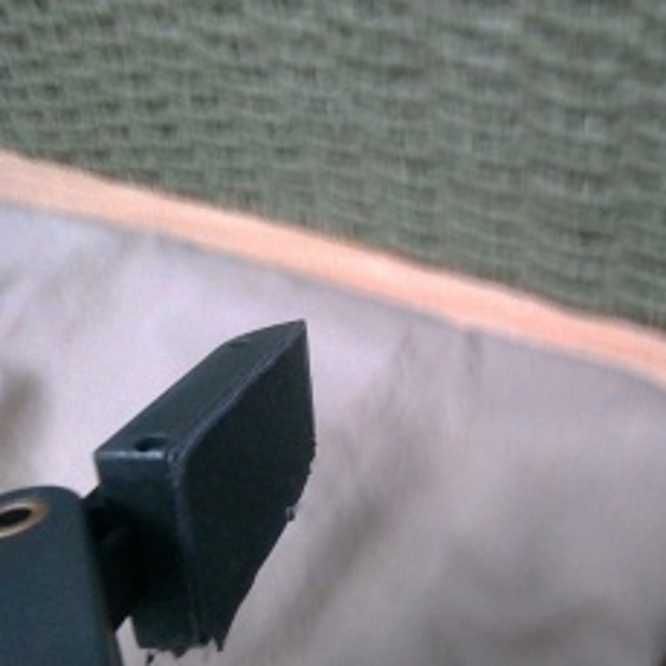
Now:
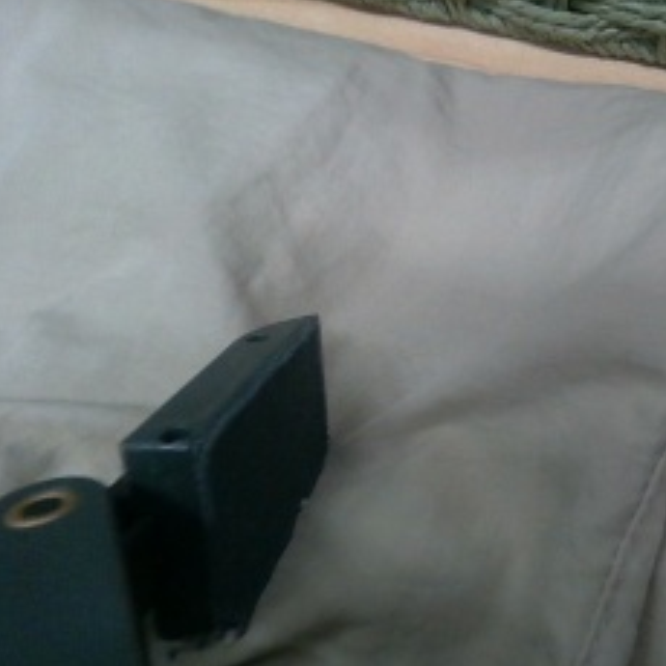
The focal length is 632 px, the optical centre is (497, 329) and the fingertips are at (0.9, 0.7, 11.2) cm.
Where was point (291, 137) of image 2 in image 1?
[357, 399]
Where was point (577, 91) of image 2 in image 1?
[578, 363]
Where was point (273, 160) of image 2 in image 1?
[345, 419]
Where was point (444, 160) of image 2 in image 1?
[471, 417]
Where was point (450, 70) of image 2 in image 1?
[481, 337]
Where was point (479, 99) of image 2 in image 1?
[501, 361]
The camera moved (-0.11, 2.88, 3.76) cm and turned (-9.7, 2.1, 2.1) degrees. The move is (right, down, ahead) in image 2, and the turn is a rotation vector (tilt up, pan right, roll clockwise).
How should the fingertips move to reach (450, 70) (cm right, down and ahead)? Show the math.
Same point in image 1: (481, 337)
Lens distortion: small
Corrected for the turn = (481, 337) rotated by (9.7, -2.1, -2.1) degrees = (456, 230)
Parallax in y = 230 - 70 = 160 px
Pixels from centre = 230 - 329 = -99 px
Depth = (focal length * move down - pixels from centre * move ahead) / parallax = (632 * 2.88 - (-99) * 3.76) / 160 = (1820.16 - (-372.24)) / 160 = 2192.4 / 160 = 13.7 cm
Right of the camera = (x - centre x) * depth / focal length = (450 - 497) * 13.7 / 632 = -1.0 cm
Down from the camera = (y - centre y) * depth / focal length = (70 - 329) * 13.7 / 632 = -5.6 cm
Offset = (right, down, depth) - fingertips = (-1.0, -5.6, 13.7) - (0.9, 0.7, 11.2) = (-1.9, -6.3, 2.5) cm
Between the fingers? no
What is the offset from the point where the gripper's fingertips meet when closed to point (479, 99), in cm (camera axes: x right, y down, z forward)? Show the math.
Same point in image 1: (501, 361)
Lens distortion: small
Corrected for the turn = (501, 361) rotated by (9.7, -2.1, -2.1) degrees = (477, 254)
Parallax in y = 254 - 99 = 155 px
Pixels from centre = 254 - 329 = -75 px
Depth = (focal length * move down - pixels from centre * move ahead) / parallax = (632 * 2.88 - (-75) * 3.76) / 155 = (1820.16 - (-282)) / 155 = 2102.16 / 155 = 13.6 cm
Right of the camera = (x - centre x) * depth / focal length = (479 - 497) * 13.6 / 632 = -0.4 cm
Down from the camera = (y - centre y) * depth / focal length = (99 - 329) * 13.6 / 632 = -4.9 cm
Offset = (right, down, depth) - fingertips = (-0.4, -4.9, 13.6) - (0.9, 0.7, 11.2) = (-1.3, -5.6, 2.4) cm
Between the fingers? no
